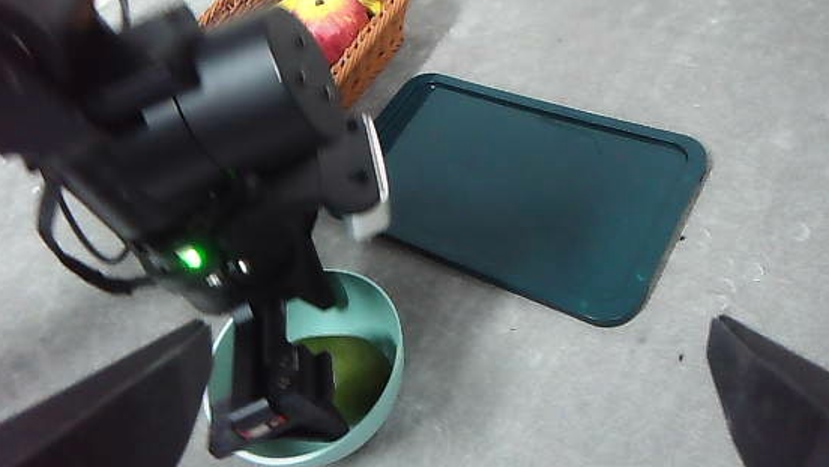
The gap from the gripper tips to the dark tray located at (545, 195) is around 38 cm.
